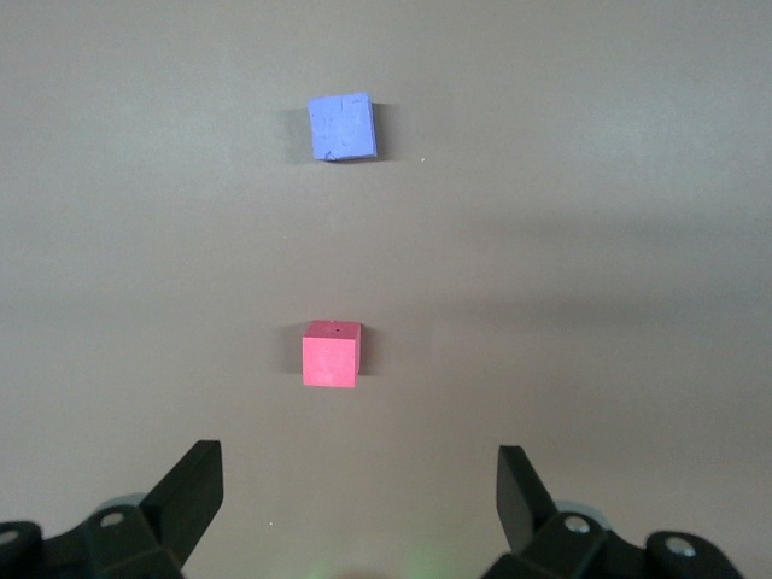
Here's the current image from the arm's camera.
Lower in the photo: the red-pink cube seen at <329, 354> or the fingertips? the fingertips
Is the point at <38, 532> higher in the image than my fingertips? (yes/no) no
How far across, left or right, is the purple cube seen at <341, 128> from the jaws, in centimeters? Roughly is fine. left 4
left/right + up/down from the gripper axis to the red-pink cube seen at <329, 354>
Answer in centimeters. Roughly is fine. left 6; down 4
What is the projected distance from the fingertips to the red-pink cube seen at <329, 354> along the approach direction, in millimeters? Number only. 360
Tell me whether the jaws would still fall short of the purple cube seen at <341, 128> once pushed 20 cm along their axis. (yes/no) yes
